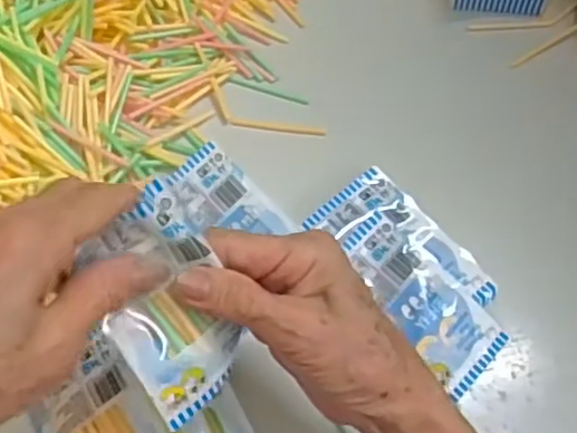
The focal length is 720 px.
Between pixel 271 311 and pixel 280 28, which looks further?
pixel 280 28

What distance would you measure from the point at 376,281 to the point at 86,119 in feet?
0.692

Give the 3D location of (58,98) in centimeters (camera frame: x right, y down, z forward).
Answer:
(-15.0, -7.7, 46.1)

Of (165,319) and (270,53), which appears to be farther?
(270,53)

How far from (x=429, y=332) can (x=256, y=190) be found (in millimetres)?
133

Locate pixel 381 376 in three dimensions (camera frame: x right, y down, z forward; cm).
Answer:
(3.8, 6.6, 31.0)

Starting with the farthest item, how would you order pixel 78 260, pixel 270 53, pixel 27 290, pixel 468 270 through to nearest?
pixel 270 53 > pixel 468 270 > pixel 78 260 > pixel 27 290

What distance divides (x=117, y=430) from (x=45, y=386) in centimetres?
14.1

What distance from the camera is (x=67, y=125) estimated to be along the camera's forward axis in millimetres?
459

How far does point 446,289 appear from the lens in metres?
0.424

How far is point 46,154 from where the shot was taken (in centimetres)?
45.2

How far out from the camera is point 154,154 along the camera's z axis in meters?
0.465

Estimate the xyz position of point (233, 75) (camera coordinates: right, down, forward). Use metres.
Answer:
(-0.039, -0.101, 0.506)

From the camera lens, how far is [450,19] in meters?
0.533

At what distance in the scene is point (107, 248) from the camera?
0.298m

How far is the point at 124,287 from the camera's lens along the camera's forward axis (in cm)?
28.8

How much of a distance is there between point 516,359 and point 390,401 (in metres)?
0.138

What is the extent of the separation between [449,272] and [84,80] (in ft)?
0.858

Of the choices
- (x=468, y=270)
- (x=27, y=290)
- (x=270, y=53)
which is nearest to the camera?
(x=27, y=290)

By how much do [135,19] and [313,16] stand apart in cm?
13.2

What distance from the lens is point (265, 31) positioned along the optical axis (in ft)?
1.714

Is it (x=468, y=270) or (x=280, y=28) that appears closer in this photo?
(x=468, y=270)

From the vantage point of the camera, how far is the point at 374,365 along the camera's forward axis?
309 millimetres
